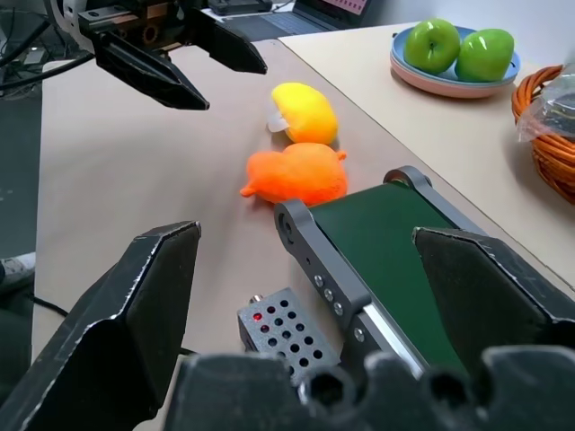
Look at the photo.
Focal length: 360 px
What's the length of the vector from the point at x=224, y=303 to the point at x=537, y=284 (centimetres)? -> Looks like 21.9 cm.
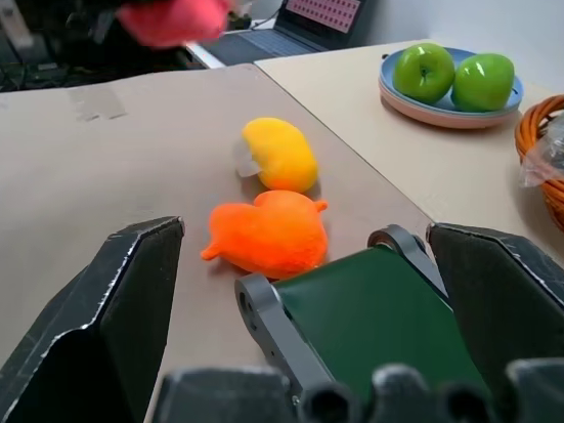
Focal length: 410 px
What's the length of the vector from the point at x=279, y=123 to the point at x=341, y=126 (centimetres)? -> Looks like 14.3 cm.
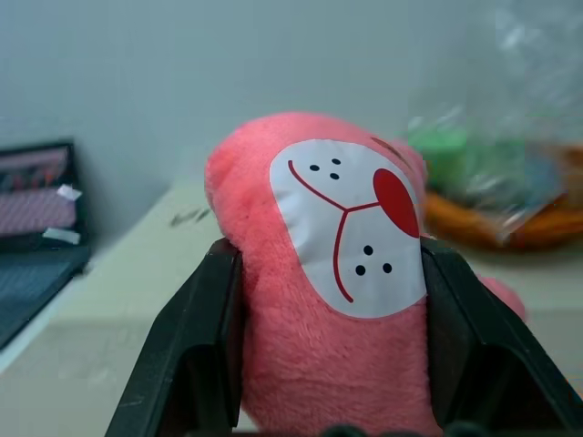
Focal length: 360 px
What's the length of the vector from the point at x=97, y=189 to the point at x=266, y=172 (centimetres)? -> Looks like 73.5 cm.
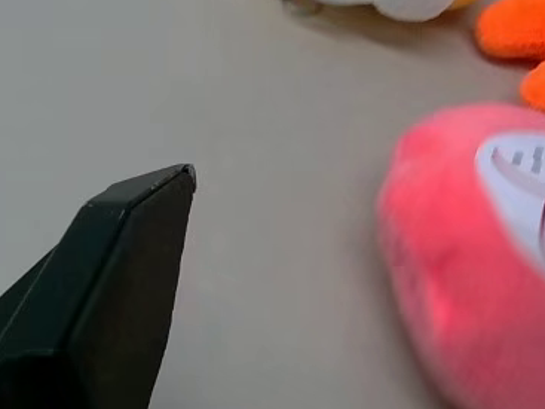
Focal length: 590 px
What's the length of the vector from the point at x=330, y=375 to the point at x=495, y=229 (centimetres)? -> Looks like 5.4 cm.
